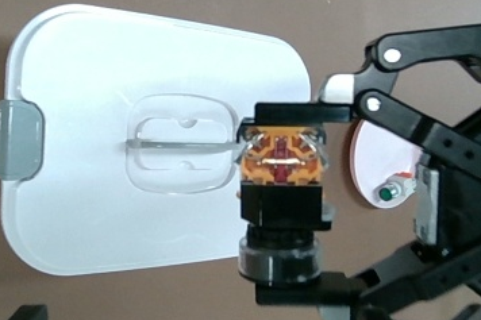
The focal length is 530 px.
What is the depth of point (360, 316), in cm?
14.6
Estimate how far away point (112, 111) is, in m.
0.472
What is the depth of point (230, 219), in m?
0.556
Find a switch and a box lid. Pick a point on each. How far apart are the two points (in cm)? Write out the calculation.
Switch: at (285, 168), depth ~ 20.9 cm
Box lid: at (97, 146), depth ~ 46.5 cm
Gap in the image plane ~ 14.2 cm
Depth gap = 46.5 - 20.9 = 25.6 cm
Straight-line distance = sqrt(gap in the image plane**2 + depth gap**2) = sqrt(14.2**2 + 25.6**2) = 29.3 cm
